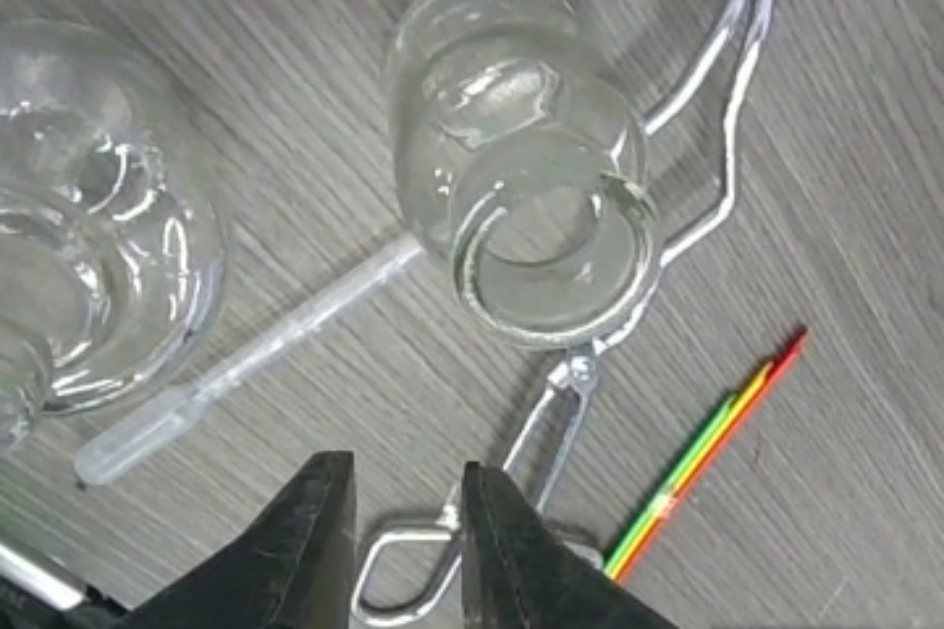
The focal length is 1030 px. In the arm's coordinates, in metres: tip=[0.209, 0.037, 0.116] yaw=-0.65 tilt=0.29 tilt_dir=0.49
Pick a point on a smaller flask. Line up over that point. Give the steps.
Smaller flask: pixel (523, 190)
Going straight down, the gripper lands at: (351, 164)
Error right in the picture ≈ 0.021 m
Error up in the picture ≈ 0.031 m, ignoring height (the point only appears below the landing spot because of the viewpoint)
Picture right, in the arm's axes = (cos(yaw), sin(yaw)) = (cos(-0.65), sin(-0.65)) = (0.796, -0.605)
Picture up, in the arm's axes = (-sin(yaw), cos(yaw)) = (0.605, 0.796)
Move = error right × picture right + error up × picture up = 0.021 × (0.796, -0.605) + 0.031 × (0.605, 0.796) = (0.035, 0.012) m
Target = tip + move = (0.209, 0.037) + (0.035, 0.012) = (0.244, 0.049) m
Distance to move = √(0.035² + 0.012²) = 0.037 m
Lined up before the move (within 0.02 m)? 0.037 ≥ 0.02, so no
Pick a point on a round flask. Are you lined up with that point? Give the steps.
Round flask: pixel (9, 229)
Going straight down, the gripper lands at: (351, 164)
Error right in the picture ≈ -0.060 m
Error up in the picture ≈ 0.020 m, ignoring height (the point only appears below the landing spot because of the viewpoint)
Picture right, in the arm's axes = (cos(yaw), sin(yaw)) = (cos(-0.65), sin(-0.65)) = (0.796, -0.605)
Picture up, in the arm's axes = (-sin(yaw), cos(yaw)) = (0.605, 0.796)
Move = error right × picture right + error up × picture up = -0.060 × (0.796, -0.605) + 0.020 × (0.605, 0.796) = (-0.036, 0.052) m
Target = tip + move = (0.209, 0.037) + (-0.036, 0.052) = (0.173, 0.089) m
Distance to move = √((-0.036)² + 0.052²) = 0.063 m
Lined up (within 0.02 m)? 0.063 ≥ 0.02, so no
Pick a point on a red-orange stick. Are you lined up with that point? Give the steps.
Red-orange stick: pixel (706, 462)
Going straight down, the gripper lands at: (351, 164)
Error right in the picture ≈ 0.100 m
Error up in the picture ≈ -0.096 m
Picture right, in the arm's axes = (cos(yaw), sin(yaw)) = (cos(-0.65), sin(-0.65)) = (0.796, -0.605)
Picture up, in the arm's axes = (-sin(yaw), cos(yaw)) = (0.605, 0.796)
Move = error right × picture right + error up × picture up = 0.100 × (0.796, -0.605) + (-0.096) × (0.605, 0.796) = (0.022, -0.137) m
Target = tip + move = (0.209, 0.037) + (0.022, -0.137) = (0.231, -0.100) m
Distance to move = √(0.022² + (-0.137)²) = 0.139 m
Lined up (within 0.02 m)? 0.139 ≥ 0.02, so no
